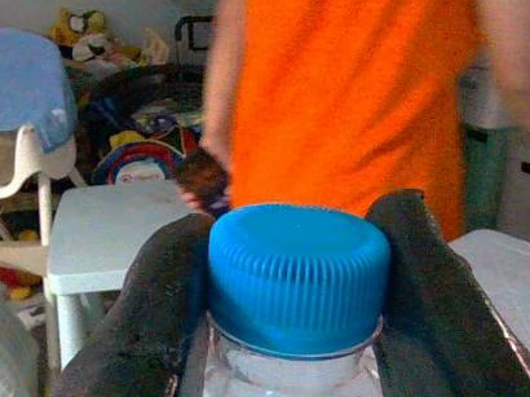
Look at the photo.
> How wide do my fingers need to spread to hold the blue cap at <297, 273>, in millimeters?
27 millimeters
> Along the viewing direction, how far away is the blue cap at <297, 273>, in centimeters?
7.5 centimeters
